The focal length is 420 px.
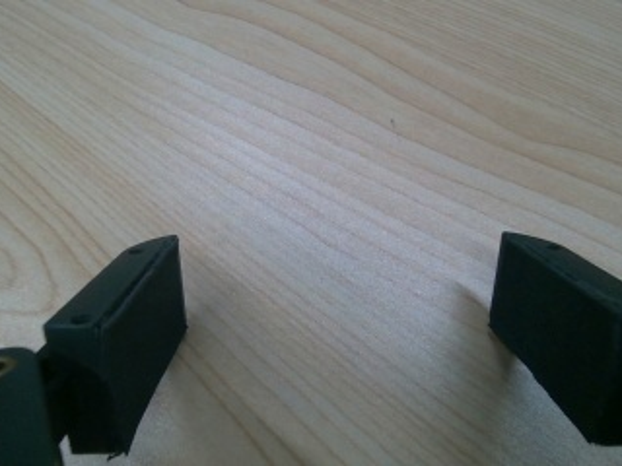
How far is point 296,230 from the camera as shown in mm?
116

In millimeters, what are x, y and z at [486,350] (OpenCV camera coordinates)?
(42, 28, 101)

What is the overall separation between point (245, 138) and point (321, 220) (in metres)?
0.04

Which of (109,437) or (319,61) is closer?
(109,437)

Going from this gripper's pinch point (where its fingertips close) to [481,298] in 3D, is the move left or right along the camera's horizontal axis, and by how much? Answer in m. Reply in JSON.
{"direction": "right", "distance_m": 0.036}

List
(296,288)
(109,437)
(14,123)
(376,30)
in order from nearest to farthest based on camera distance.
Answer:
(109,437)
(296,288)
(14,123)
(376,30)

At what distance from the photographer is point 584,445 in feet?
0.30

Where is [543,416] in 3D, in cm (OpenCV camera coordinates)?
(5.1, 4.1, 9.4)

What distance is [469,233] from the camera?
0.381 feet

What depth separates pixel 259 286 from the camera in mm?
107

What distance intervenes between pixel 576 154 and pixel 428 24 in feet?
0.24

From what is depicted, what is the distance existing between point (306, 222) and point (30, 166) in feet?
0.28

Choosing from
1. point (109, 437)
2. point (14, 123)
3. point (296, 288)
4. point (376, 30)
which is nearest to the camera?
point (109, 437)

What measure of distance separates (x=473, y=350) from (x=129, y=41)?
0.501 feet

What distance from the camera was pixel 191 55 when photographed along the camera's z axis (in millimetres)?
149

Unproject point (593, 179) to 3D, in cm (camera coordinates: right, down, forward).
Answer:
(8.4, -1.6, 12.6)

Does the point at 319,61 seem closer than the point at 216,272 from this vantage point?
No

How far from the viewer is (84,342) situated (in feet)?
0.19

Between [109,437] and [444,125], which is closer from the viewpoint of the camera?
[109,437]

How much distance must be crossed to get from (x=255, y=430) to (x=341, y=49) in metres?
0.13

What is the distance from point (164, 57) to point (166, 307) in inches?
4.17

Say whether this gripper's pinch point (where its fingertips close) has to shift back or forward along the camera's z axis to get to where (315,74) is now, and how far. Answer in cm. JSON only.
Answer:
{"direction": "forward", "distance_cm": 3.3}

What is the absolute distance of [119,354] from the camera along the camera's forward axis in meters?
0.06

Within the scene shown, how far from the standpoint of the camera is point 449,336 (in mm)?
102

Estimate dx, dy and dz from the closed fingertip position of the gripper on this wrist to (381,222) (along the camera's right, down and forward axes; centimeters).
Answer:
(1.2, -0.9, 0.5)

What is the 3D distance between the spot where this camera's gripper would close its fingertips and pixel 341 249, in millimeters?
2

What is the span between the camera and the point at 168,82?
142 millimetres
